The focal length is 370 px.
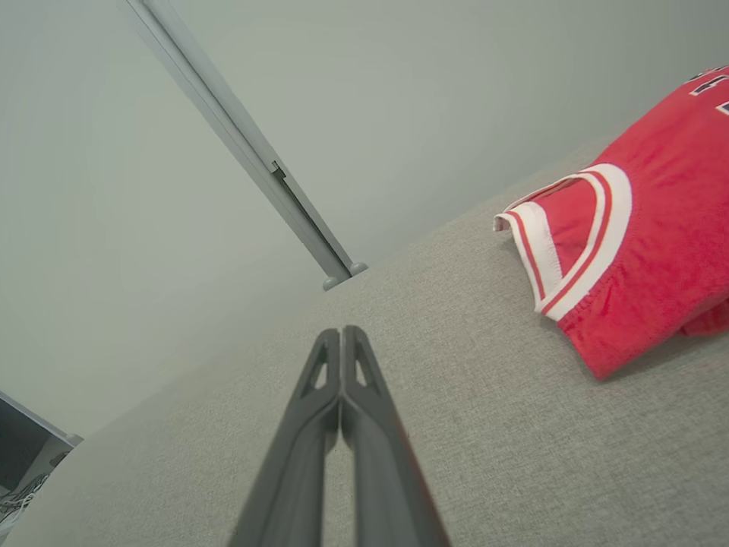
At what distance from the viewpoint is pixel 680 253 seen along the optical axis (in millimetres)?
199

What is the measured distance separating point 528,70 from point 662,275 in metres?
0.596

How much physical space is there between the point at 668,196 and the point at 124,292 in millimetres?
966

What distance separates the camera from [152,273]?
0.817 meters

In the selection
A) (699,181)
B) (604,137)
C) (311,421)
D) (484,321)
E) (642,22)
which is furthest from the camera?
(642,22)

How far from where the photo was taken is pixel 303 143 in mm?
711

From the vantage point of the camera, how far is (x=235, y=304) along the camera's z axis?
864 mm

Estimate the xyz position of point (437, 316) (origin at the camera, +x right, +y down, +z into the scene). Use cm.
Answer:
(6.0, 3.6, 32.0)

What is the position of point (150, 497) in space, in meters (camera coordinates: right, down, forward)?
(-0.208, 0.216, 0.327)

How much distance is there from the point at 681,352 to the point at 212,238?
77.8 centimetres

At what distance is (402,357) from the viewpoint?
30.0cm

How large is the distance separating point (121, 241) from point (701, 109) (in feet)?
2.997

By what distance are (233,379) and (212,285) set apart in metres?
0.469

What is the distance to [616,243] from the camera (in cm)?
22.5

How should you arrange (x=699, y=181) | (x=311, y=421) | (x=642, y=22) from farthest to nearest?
(x=642, y=22), (x=699, y=181), (x=311, y=421)

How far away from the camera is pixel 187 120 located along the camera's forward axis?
2.242ft

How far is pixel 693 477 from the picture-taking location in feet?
0.521

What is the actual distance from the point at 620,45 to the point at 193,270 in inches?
35.60

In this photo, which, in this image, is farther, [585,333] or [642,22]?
[642,22]

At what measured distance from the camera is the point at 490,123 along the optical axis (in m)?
0.709

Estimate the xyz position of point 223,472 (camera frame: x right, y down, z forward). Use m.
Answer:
(-0.122, 0.170, 0.299)

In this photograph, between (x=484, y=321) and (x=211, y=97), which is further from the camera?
(x=211, y=97)

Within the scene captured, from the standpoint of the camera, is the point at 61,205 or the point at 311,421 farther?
the point at 61,205
